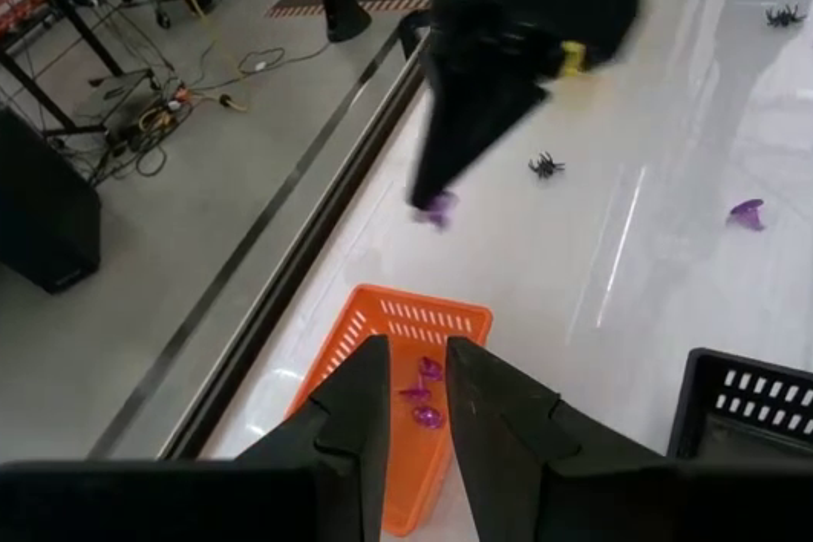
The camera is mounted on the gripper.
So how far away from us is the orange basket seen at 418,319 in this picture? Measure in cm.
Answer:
37.9
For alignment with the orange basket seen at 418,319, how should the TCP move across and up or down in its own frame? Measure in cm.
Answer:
2.4 right, then 10.8 down
